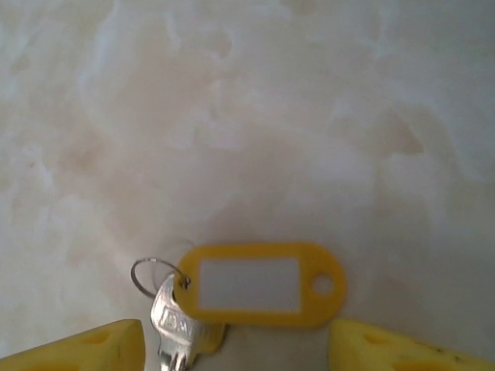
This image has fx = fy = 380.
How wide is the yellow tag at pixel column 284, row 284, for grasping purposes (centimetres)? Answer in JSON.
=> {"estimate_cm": 2.2}
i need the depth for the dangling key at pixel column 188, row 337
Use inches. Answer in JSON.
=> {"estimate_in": 4.4}
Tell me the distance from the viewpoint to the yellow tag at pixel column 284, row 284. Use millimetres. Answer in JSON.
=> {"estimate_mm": 104}
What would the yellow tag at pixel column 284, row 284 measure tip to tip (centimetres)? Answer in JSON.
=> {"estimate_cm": 5.0}
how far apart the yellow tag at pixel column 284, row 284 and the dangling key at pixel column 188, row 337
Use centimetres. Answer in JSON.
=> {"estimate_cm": 3.4}
